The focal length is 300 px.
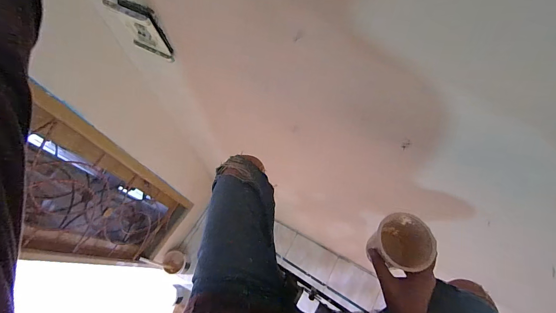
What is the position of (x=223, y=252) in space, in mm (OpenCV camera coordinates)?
(-110, 192, 595)

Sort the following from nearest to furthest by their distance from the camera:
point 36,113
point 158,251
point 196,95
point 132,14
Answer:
1. point 132,14
2. point 36,113
3. point 196,95
4. point 158,251

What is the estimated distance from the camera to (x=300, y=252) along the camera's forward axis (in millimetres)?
2439

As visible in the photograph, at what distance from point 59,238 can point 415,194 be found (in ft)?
5.988

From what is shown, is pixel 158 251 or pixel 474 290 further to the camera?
pixel 158 251

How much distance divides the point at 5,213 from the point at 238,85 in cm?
145.3

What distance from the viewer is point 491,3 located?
0.807 meters

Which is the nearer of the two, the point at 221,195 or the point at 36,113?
the point at 221,195

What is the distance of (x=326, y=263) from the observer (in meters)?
2.367

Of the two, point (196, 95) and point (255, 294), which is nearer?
point (255, 294)

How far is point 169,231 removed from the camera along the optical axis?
2277 mm

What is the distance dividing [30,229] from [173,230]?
0.979 m

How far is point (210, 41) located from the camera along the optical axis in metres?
1.423

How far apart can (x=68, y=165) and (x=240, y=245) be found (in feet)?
4.118

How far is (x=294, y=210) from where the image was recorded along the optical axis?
1.985m

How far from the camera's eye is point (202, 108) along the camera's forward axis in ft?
5.515

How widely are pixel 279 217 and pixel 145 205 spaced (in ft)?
3.136

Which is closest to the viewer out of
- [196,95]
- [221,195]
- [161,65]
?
[221,195]

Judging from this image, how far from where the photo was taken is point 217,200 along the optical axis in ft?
2.157

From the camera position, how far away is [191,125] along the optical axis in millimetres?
1767

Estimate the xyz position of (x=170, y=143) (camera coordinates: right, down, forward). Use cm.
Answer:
(-64.0, -8.0, 176.4)

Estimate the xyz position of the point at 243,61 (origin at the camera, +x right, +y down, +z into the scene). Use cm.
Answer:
(-18.1, -49.6, 154.4)

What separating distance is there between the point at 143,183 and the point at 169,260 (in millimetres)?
872
